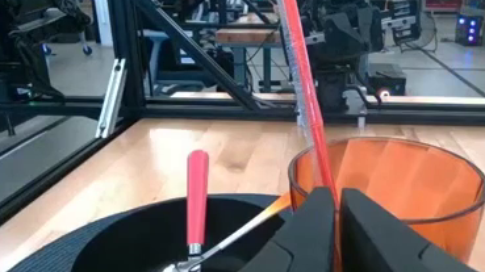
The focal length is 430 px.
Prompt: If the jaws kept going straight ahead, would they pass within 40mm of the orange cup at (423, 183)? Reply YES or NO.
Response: NO.

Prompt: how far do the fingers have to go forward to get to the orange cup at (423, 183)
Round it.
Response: Roughly 11cm.

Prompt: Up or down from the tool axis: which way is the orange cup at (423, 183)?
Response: Down.

